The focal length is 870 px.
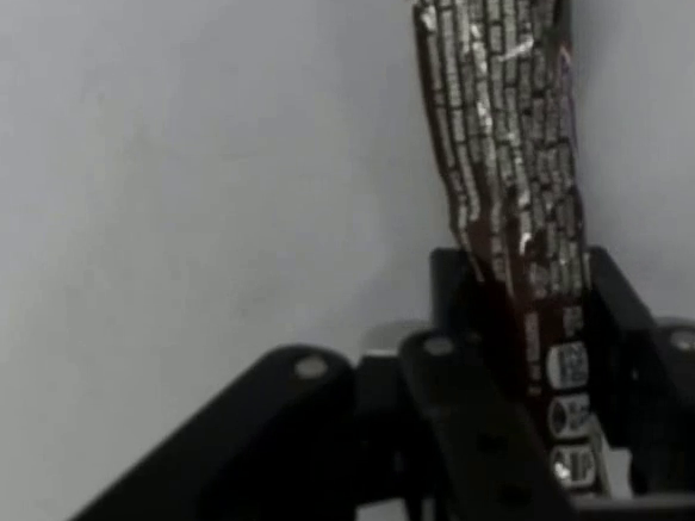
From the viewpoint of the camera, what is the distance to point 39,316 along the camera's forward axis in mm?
181

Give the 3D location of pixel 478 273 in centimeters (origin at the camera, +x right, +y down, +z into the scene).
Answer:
(2.3, 0.2, 15.3)

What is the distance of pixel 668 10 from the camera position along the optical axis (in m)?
0.177

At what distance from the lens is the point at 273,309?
180mm

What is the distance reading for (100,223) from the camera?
0.181 m

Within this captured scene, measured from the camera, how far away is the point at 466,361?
4.90 inches

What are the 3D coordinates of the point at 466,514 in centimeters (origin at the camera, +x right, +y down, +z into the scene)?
(1.2, 2.6, 9.0)

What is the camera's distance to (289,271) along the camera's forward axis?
18.0cm

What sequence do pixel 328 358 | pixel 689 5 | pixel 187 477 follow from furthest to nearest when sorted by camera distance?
pixel 689 5 → pixel 328 358 → pixel 187 477

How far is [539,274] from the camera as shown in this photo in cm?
14.4

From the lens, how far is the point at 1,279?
18.1cm

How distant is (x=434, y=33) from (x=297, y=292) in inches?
2.45

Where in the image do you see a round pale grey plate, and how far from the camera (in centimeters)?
(67, 153), 18.1 centimeters

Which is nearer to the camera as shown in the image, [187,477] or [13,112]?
[187,477]

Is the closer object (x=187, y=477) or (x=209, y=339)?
(x=187, y=477)

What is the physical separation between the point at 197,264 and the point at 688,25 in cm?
11.2

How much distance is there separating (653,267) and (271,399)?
9.7 cm
